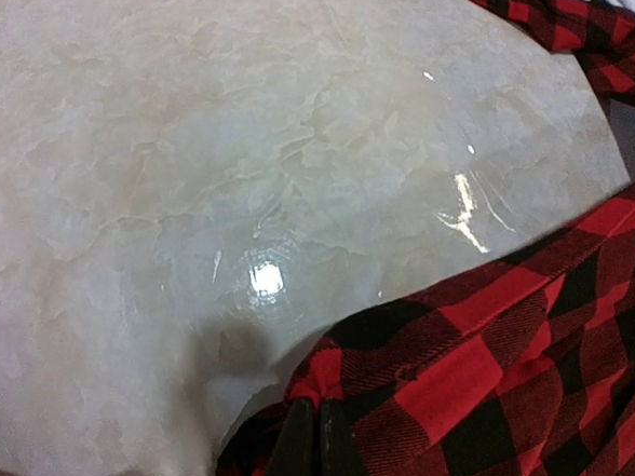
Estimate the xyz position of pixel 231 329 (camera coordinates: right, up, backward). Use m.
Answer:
(-0.041, -0.044, -0.170)

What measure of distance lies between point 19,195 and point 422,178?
23.6 centimetres

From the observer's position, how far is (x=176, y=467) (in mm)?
149

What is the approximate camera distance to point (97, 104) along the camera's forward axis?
0.181 meters

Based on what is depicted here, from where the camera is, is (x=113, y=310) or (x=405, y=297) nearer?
(x=113, y=310)

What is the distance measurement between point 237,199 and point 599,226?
24.2 cm

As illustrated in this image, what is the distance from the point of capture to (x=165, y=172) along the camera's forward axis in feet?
0.593

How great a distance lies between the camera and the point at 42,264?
0.158 m

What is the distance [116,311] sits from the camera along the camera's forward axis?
0.161m

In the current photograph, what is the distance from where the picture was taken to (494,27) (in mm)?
256

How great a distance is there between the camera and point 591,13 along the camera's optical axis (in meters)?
0.256

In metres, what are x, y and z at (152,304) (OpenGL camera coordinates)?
(-0.080, -0.033, -0.166)

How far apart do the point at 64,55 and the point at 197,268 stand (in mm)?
175

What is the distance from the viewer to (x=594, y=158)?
244mm

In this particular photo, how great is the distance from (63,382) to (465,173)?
0.258 meters

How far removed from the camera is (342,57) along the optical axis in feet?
0.710

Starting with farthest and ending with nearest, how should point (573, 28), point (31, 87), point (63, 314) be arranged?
point (573, 28) → point (31, 87) → point (63, 314)

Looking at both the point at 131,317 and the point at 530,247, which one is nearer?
the point at 131,317

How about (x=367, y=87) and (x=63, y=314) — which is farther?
(x=367, y=87)

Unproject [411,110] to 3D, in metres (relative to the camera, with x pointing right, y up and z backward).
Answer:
(0.059, 0.080, -0.216)

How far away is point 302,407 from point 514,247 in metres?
0.180

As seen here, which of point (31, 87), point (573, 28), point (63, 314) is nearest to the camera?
point (63, 314)

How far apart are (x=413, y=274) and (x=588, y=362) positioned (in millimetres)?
145
